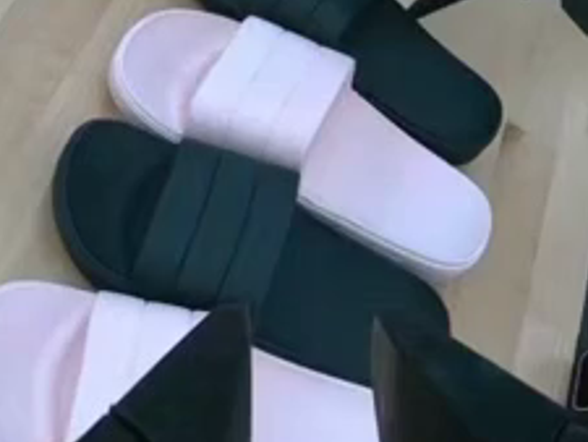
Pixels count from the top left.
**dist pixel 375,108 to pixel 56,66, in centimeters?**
19.8

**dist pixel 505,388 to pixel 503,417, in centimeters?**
0.7

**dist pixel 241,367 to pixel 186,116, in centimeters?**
39.1

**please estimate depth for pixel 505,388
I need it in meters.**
0.083

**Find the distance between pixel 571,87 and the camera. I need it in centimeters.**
66.7

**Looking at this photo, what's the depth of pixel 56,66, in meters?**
0.480

